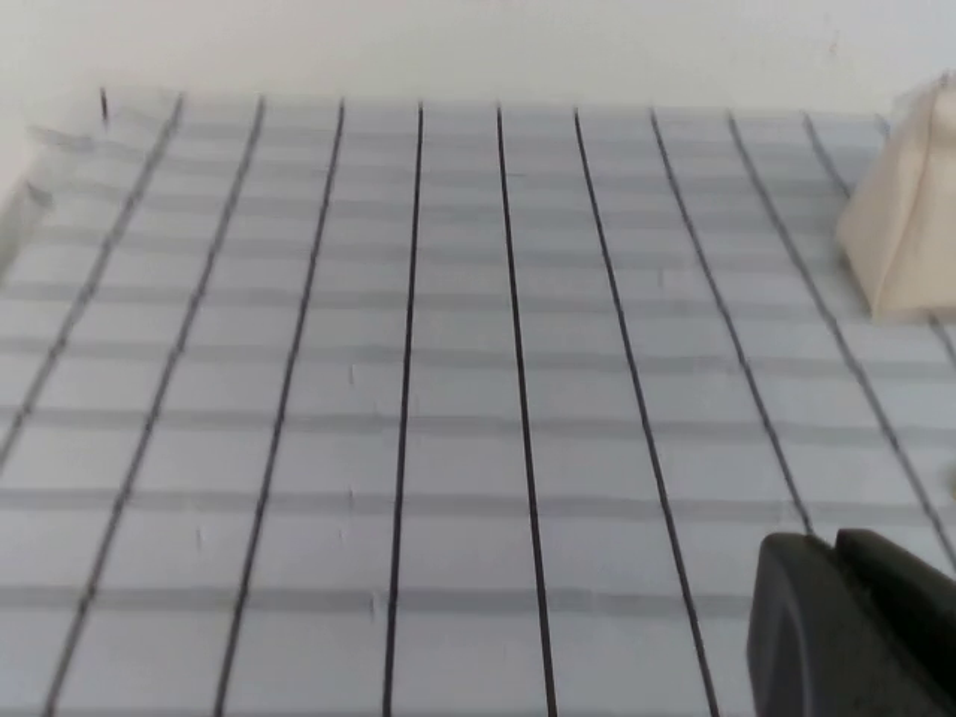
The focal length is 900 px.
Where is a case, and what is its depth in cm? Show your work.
Position in the image: (910, 209)
Edges: (895, 123), (895, 321)
Apparent size = 321 - 123 = 198 px
Real size ≈ 9.2 cm
Depth = focal length × real size / apparent size = 900 × 9.2 / 198 = 41.8 cm
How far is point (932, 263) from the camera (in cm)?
41.4
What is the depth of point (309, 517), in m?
0.322
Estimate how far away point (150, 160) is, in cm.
52.2
